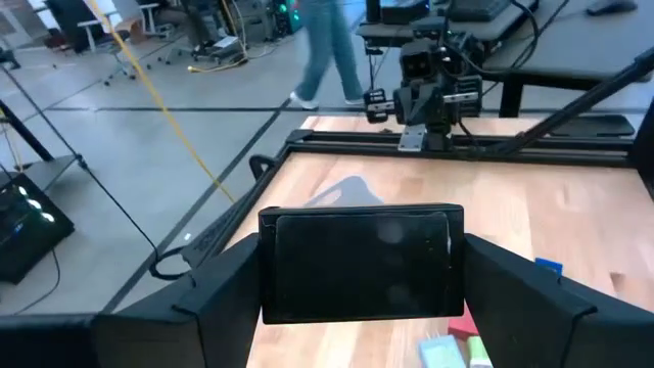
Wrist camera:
Q1. How far does the spot at (x=40, y=137) sit from the spot at (x=635, y=167)? Give it in m.
A1. 4.82 metres

Q2. How far does the spot at (x=298, y=311) sit from the spot at (x=422, y=232)? Give it in m.
A2. 0.04 metres

Q3. How far does the spot at (x=153, y=129) sit from the spot at (x=97, y=80)? Give it in m.
A3. 2.35 metres

Q4. Give the depth of the spot at (x=298, y=311) relative to the camera. Give it in m.
A4. 0.10 metres

Q5. How much distance separates the camera from the spot at (x=97, y=80)? Give it in m.
A5. 4.76 metres

